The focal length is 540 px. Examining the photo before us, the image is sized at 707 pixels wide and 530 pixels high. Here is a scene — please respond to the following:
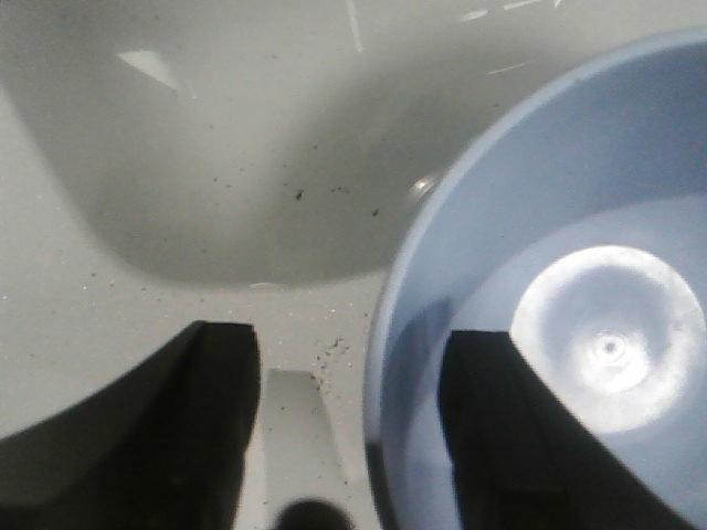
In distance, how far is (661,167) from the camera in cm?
13.6

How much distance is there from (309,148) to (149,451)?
9.9cm

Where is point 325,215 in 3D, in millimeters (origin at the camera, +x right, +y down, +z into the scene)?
(-8, -7, 157)

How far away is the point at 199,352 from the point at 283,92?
0.279 ft

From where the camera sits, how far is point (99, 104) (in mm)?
157

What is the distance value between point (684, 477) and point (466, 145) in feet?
0.375

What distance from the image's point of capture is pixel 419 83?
0.513 feet

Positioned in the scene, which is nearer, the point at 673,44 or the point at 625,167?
the point at 673,44

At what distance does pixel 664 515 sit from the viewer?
6.8cm

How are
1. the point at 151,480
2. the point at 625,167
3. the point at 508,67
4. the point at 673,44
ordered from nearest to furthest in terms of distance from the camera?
1. the point at 151,480
2. the point at 673,44
3. the point at 625,167
4. the point at 508,67

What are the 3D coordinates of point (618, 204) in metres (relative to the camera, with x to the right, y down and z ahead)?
(0.071, -0.010, 0.146)

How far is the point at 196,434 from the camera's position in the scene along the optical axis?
82mm

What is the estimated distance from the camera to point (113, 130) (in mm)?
157

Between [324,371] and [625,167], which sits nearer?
[625,167]

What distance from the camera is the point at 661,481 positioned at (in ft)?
0.513

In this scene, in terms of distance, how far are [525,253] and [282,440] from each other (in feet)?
0.287

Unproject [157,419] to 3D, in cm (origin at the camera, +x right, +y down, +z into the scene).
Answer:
(-3.0, 2.7, 8.2)

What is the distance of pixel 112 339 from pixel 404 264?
4.00 inches

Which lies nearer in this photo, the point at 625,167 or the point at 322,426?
the point at 625,167

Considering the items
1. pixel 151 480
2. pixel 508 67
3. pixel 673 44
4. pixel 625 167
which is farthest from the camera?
pixel 508 67

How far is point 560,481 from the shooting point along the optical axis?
0.073 metres

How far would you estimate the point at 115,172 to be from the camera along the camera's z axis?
0.157 metres

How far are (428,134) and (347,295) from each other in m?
0.052
